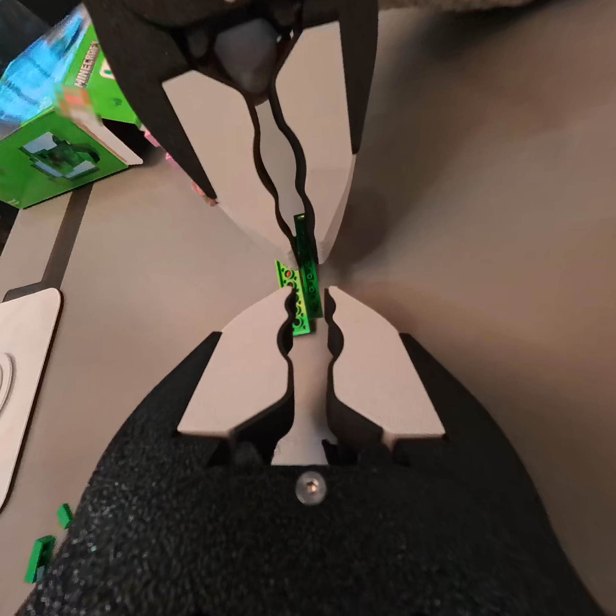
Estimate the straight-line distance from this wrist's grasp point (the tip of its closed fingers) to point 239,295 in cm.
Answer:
7.5

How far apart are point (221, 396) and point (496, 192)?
177 millimetres

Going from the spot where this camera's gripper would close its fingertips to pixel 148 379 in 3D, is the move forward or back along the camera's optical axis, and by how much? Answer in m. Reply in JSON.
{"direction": "forward", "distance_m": 0.064}

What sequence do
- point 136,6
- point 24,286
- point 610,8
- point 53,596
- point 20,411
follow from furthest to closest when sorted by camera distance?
point 24,286
point 20,411
point 610,8
point 136,6
point 53,596

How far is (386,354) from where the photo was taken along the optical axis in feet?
0.283

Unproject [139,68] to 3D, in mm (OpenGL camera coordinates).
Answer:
(-57, 81, -87)

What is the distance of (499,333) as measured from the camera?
0.128m

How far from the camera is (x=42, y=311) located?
292 millimetres

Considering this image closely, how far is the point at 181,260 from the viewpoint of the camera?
0.768 ft

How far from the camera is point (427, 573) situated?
0.040 m

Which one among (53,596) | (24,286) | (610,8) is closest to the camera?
(53,596)

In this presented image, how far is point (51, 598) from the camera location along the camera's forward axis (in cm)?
4.0

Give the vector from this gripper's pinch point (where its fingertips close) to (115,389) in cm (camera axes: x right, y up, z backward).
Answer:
(-16.3, -7.7, -7.4)

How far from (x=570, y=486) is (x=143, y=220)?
14.47 inches

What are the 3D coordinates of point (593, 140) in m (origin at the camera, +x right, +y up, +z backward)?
(0.151, 0.089, -0.137)

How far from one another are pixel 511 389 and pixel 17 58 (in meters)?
0.718

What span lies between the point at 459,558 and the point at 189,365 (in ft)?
0.249

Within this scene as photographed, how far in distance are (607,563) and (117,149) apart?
1.484 ft

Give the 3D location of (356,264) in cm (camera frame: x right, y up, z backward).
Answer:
(3.2, 2.8, -16.8)

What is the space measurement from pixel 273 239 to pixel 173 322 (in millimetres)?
138

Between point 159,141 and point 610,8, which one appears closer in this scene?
point 159,141

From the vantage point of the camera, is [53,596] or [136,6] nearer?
[53,596]

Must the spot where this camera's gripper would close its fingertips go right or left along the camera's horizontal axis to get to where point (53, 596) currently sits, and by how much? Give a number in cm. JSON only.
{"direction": "left", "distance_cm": 4.0}

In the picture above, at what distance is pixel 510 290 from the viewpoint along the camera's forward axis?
0.132 meters

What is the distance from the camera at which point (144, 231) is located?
0.881 ft

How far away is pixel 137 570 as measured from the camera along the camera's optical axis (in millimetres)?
40

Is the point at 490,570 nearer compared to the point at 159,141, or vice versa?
the point at 490,570
